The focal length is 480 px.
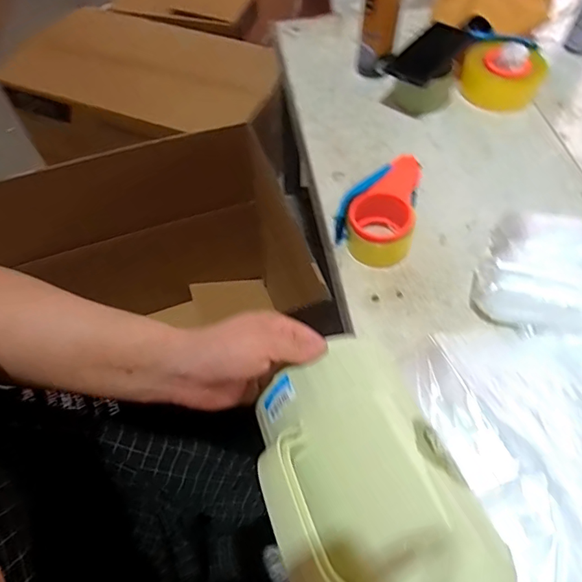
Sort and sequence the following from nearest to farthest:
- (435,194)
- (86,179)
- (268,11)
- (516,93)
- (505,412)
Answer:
1. (505,412)
2. (435,194)
3. (516,93)
4. (86,179)
5. (268,11)

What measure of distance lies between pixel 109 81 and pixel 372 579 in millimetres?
1800

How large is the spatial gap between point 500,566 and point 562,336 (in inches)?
13.13

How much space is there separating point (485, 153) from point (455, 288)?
0.261 metres

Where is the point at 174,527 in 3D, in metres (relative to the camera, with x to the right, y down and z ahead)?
(-0.124, 0.251, 0.506)

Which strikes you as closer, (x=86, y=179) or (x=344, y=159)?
(x=344, y=159)

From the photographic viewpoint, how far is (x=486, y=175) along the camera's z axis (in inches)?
27.99

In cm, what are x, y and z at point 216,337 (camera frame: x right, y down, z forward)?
(-5.5, 3.4, 35.4)

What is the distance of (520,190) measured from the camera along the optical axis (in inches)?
27.17

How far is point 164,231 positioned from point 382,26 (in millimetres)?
620

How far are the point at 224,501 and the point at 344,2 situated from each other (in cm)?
99.4

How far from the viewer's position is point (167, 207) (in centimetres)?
105.9

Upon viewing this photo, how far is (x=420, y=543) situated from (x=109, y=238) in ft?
3.152

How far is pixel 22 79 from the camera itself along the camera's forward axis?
5.324ft

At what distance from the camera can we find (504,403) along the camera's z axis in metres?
0.478

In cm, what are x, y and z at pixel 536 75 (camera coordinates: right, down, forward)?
(40.9, -35.9, 79.5)

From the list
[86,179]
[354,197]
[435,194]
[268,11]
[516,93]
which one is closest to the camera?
[354,197]

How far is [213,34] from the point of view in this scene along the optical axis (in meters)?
1.668

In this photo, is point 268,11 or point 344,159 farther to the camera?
point 268,11

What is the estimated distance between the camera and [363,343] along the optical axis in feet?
1.321

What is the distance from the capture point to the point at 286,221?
116.2cm

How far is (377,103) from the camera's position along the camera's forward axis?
826mm

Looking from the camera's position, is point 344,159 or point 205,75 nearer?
point 344,159
